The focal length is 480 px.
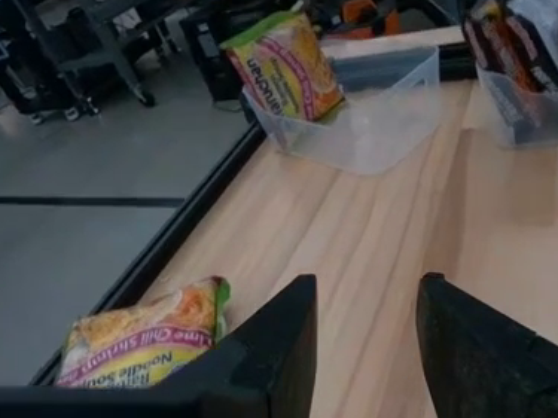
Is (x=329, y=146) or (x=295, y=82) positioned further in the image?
(x=295, y=82)

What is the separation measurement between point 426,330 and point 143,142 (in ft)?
10.28

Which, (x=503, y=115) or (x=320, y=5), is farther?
(x=320, y=5)

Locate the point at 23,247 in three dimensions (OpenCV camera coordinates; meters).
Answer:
(-1.247, 0.191, 2.500)

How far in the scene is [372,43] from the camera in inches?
30.00

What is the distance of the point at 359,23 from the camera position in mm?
2190

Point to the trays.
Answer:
[365,122]

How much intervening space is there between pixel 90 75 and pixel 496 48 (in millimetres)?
3929

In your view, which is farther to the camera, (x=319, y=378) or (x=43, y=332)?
(x=43, y=332)

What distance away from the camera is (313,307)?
9.1cm

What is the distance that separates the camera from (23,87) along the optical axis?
3.95m

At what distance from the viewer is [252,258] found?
441mm

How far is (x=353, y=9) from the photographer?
87.68 inches

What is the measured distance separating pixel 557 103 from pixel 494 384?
40.3 cm

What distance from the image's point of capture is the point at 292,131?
52.8cm

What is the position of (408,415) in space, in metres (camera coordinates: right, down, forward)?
(0.076, 0.120, 0.272)

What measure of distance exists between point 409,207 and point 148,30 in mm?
3862

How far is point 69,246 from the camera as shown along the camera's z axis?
7.721 ft
